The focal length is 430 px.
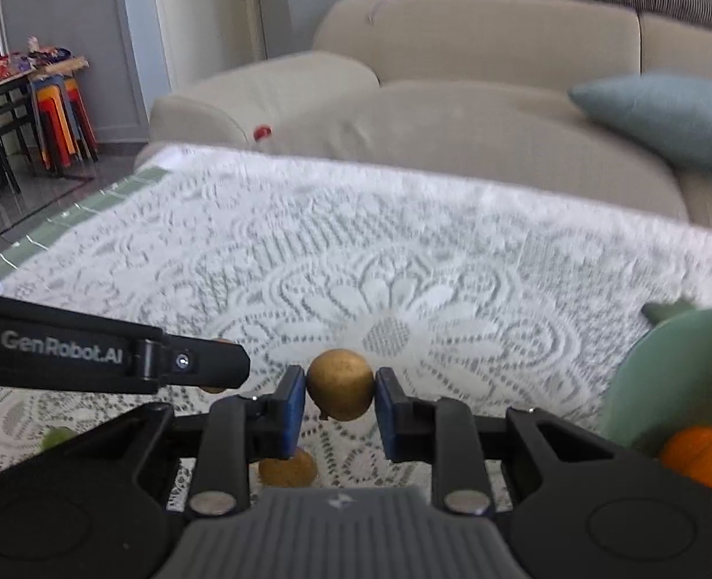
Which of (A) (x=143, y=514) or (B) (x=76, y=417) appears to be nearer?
(A) (x=143, y=514)

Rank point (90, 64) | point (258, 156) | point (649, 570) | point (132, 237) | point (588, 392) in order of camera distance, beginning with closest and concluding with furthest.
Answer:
point (649, 570), point (588, 392), point (132, 237), point (258, 156), point (90, 64)

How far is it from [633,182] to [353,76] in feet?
2.724

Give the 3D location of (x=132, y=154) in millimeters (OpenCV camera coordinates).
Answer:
(-1301, -783, 2215)

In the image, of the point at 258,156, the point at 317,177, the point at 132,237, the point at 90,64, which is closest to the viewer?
the point at 132,237

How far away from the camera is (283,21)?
2439 mm

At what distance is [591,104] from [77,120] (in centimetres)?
268.6

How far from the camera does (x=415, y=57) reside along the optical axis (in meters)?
1.105

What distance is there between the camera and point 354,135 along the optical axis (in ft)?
2.168

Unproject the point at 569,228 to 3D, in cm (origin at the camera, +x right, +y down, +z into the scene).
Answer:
(20.9, -5.8, 38.5)

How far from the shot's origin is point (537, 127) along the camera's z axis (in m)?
0.617

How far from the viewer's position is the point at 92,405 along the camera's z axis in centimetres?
24.6

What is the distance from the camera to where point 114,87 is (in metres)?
2.033

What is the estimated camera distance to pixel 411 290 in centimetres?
32.4

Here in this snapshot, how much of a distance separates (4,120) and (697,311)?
12.367 feet

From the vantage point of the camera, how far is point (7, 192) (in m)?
2.239

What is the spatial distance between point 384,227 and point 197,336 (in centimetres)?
20.2

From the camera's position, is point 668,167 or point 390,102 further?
point 390,102

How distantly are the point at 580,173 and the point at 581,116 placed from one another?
25.2cm

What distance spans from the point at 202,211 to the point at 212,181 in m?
0.094

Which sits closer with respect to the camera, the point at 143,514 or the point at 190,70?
the point at 143,514

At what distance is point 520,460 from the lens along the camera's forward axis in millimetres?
76

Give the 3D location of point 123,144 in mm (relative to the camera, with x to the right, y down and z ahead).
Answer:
(-1384, -858, 2226)
